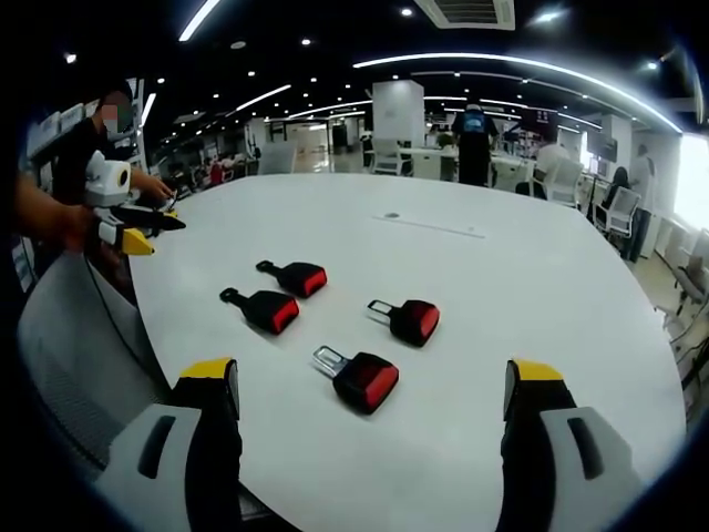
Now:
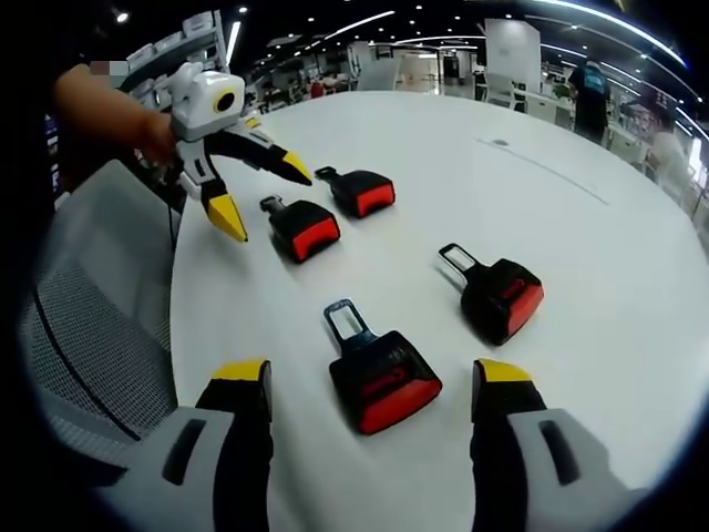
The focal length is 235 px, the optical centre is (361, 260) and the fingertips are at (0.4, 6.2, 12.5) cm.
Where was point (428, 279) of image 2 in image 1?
[365, 324]
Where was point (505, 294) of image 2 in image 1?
[416, 317]
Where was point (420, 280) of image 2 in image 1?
[361, 326]
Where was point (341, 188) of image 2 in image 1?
[287, 278]
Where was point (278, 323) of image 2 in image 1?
[280, 374]
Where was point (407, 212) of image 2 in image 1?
[338, 284]
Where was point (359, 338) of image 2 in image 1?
[341, 363]
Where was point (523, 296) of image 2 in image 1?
[426, 315]
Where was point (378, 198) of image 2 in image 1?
[316, 282]
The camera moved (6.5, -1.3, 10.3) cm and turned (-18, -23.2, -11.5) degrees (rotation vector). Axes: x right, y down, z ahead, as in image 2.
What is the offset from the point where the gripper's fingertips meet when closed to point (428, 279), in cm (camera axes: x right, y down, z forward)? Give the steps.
Same point in image 1: (365, 324)
Lens distortion: too large to triangulate
Depth ≈ 19.3 cm
Right of the camera ≈ 5.6 cm
Down from the camera ≈ 1.7 cm
From the fingertips = (right, down, depth) - fingertips = (5.6, 1.7, 19.3) - (0.4, 6.2, 12.5) = (5.2, -4.5, 6.8) cm
Would closing now pinch that exact spot? no
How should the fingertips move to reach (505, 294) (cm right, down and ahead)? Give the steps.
Same point in image 1: (416, 317)
Lens distortion: noticeable, but triangulation still works here
Without the rotation = (416, 317) rotated by (18, 23.2, 11.5) degrees = (522, 267)
Shift in y = 267 - 294 = -27 px
Pixels from centre = 267 - 260 = 7 px
Depth = (focal length · move down - pixels from centre · move ahead) / shift = (235 · (-1.3) - 7 · 10.3) / (-27) = (-305.5 - 72.1) / (-27) = -377.6 / (-27) = 14.0 cm
Right of the camera ≈ 10.0 cm
Down from the camera ≈ 2.4 cm
From the fingertips = (right, down, depth) - fingertips = (10.0, 2.4, 14.0) - (0.4, 6.2, 12.5) = (9.6, -3.8, 1.5) cm
Would closing now pinch that exact spot? no
